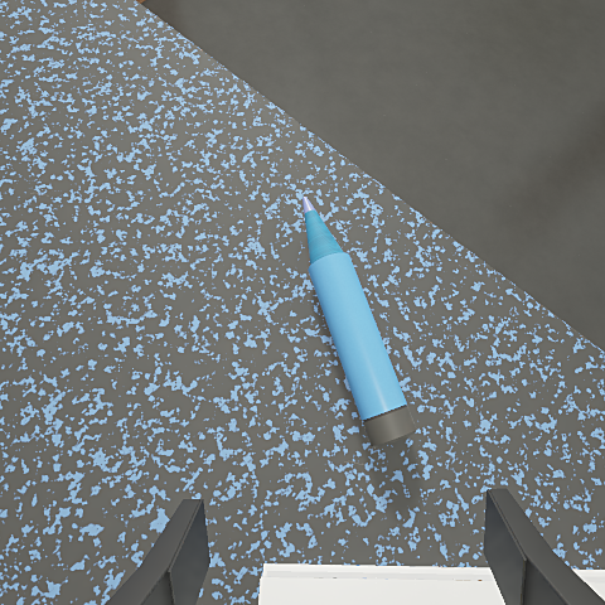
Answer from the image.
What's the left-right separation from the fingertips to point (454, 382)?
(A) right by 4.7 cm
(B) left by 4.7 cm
(A)
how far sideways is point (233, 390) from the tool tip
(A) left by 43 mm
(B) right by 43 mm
(A)
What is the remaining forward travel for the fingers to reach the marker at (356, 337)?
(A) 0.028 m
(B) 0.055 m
(B)
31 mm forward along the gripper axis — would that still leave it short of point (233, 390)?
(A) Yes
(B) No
(A)
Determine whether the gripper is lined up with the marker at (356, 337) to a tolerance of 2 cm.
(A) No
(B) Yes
(A)
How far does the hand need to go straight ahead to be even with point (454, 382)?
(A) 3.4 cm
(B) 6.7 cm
(B)
